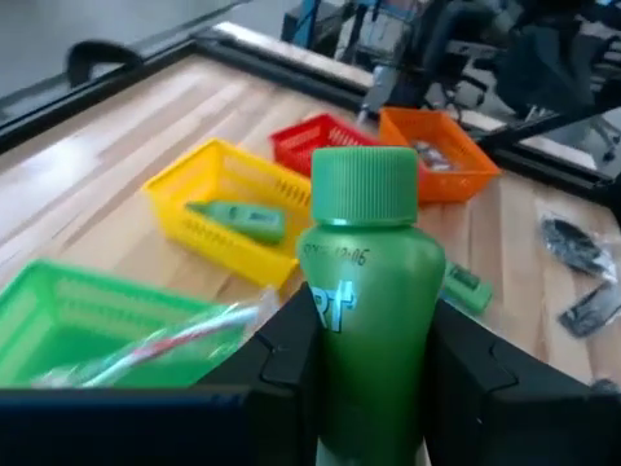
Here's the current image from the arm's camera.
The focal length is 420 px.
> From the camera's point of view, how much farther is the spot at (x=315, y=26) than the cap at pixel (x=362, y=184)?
about 66.2in
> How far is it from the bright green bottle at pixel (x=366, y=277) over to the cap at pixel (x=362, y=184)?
about 0.7in
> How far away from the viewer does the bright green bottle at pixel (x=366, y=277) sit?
about 2.9in
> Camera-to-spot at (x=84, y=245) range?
about 14.7in
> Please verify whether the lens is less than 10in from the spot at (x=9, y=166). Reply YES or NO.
NO
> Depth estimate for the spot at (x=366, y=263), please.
about 2.9in
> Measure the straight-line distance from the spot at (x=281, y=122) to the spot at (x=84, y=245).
about 13.1in
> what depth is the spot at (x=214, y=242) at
about 14.6in
